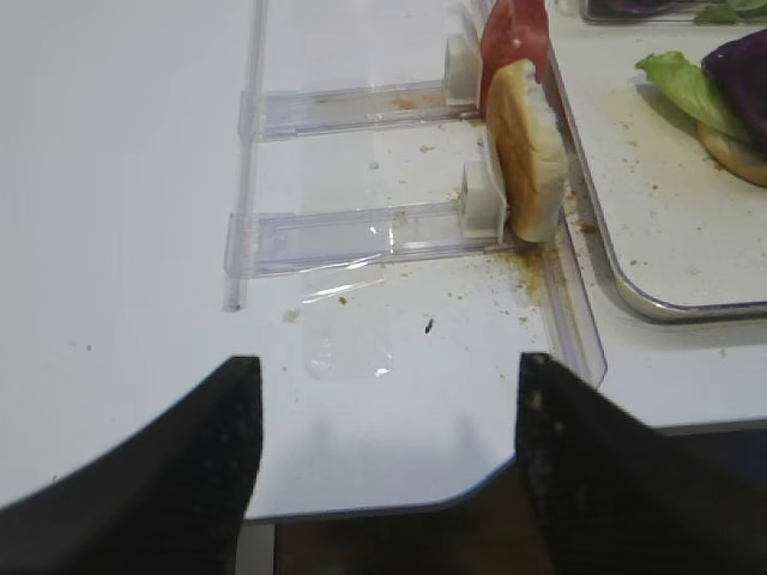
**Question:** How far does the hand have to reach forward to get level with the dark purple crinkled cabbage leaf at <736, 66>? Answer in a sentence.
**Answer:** The approach-axis offset between the TCP and the dark purple crinkled cabbage leaf at <736, 66> is 9.4 in.

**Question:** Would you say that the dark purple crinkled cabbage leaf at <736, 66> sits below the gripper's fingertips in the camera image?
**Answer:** No.

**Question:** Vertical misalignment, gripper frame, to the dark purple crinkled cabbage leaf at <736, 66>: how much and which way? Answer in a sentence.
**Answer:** In the wrist camera image, the vertical offset of the dark purple crinkled cabbage leaf at <736, 66> from the gripper's pointing line is 2.0 in up.

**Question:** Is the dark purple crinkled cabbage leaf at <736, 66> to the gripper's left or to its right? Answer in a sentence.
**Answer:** To center on the dark purple crinkled cabbage leaf at <736, 66>, the arm must translate right.

